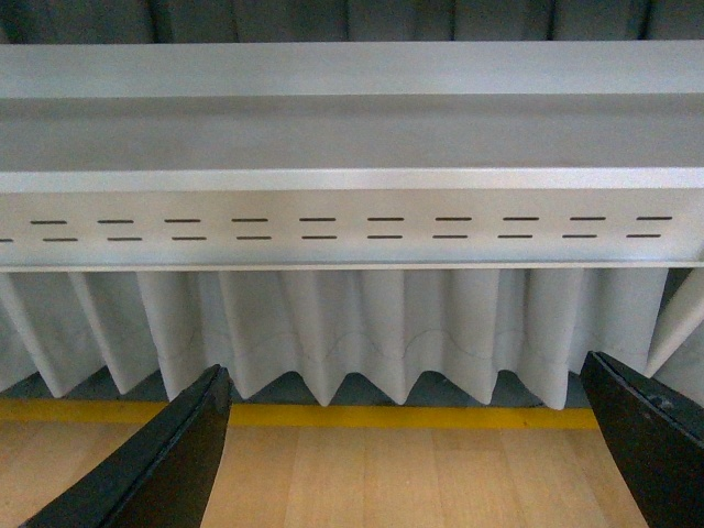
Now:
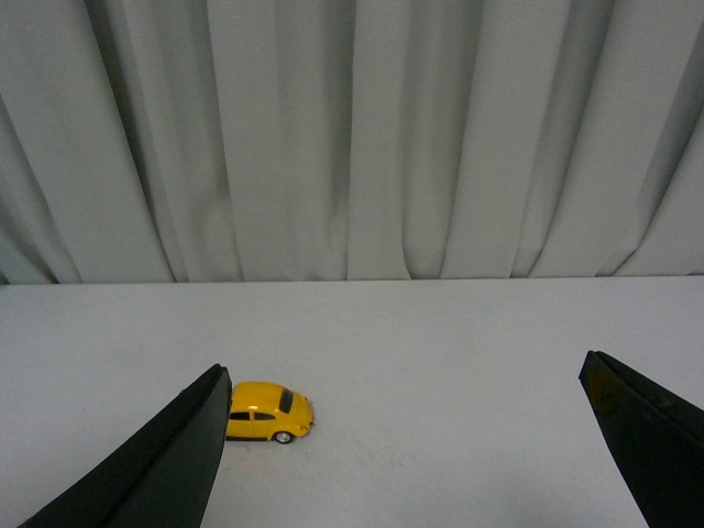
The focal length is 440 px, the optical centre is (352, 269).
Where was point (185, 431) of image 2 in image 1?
on the gripper
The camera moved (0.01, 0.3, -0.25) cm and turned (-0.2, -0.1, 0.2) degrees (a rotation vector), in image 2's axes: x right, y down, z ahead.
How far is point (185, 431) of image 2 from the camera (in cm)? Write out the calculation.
Match in image 1: it moves with the camera, so can't triangulate
Depth by eye ≈ 7.8 cm
